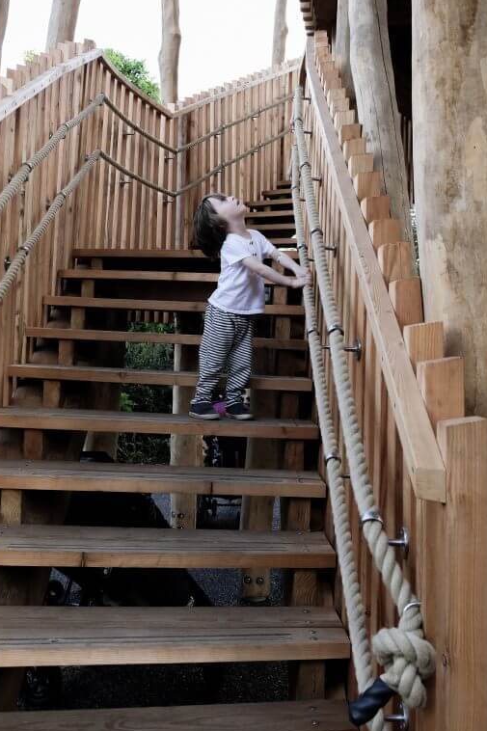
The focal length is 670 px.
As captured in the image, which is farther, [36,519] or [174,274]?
[174,274]

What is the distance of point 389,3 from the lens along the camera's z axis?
488 cm

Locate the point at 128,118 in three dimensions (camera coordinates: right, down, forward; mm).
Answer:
(-990, -2135, 5630)

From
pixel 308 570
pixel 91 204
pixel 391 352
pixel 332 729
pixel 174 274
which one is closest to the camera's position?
pixel 391 352

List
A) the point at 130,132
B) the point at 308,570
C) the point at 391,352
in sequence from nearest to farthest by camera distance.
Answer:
the point at 391,352 → the point at 308,570 → the point at 130,132

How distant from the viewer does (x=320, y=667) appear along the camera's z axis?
2082 millimetres

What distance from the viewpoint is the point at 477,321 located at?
1.58 meters

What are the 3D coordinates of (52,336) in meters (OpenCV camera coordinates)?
(-0.98, -0.15, 3.40)

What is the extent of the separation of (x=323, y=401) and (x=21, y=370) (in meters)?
1.61

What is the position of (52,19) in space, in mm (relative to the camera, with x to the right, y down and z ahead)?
(-1921, -3479, 6479)

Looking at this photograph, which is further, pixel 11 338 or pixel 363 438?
pixel 11 338

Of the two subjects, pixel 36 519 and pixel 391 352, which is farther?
pixel 36 519

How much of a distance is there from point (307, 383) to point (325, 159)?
0.99 meters

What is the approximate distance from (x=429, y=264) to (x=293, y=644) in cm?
117

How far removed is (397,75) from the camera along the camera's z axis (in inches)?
240

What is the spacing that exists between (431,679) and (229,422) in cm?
167

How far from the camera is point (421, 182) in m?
1.69

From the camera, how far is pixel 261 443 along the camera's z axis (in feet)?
15.9

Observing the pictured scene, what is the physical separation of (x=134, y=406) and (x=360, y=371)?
11602mm

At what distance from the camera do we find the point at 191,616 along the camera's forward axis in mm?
2202

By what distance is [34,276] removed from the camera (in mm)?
3502

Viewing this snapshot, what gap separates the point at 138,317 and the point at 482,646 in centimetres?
540

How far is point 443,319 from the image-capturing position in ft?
5.32
